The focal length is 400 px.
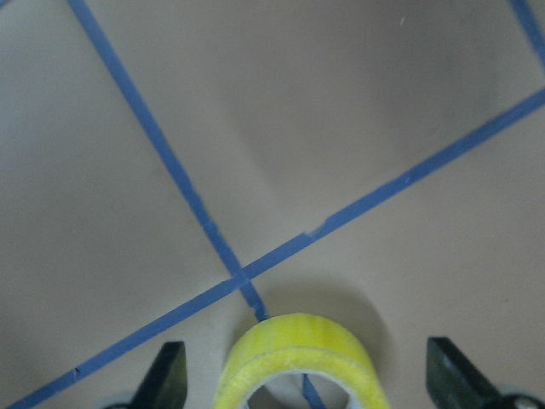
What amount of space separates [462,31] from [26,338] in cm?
36.9

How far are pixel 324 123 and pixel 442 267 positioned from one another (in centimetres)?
12.9

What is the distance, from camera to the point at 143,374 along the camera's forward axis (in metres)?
0.288

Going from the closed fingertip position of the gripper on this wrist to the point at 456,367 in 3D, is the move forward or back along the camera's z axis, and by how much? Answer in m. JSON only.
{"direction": "back", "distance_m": 0.039}

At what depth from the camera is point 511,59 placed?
0.258 meters

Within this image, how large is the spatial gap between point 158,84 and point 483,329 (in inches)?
11.09

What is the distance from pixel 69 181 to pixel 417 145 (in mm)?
238

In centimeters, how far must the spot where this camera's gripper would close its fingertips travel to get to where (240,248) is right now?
12.4

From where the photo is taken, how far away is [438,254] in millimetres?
275

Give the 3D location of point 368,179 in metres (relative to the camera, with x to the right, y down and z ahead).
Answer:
(0.064, -0.017, 0.269)

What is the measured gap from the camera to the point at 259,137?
267mm

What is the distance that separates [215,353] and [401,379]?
5.34 inches

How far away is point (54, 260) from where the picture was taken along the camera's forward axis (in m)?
0.278

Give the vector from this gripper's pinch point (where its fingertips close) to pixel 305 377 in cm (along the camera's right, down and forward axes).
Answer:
(1.1, 6.8, 12.7)

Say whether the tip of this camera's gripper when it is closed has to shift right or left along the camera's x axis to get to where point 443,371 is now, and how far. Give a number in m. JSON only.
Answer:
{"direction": "right", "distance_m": 0.044}

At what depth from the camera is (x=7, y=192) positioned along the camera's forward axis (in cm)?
27.3

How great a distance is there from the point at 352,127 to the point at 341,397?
0.194 meters

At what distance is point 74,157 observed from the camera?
0.885ft

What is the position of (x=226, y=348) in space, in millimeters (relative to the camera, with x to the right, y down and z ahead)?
(-35, 104, 286)

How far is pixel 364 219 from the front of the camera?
27.2 cm

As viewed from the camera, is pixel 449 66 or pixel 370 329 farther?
pixel 370 329

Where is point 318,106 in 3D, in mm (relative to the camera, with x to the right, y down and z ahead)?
(30, -65, 264)

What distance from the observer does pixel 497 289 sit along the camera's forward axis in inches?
10.91
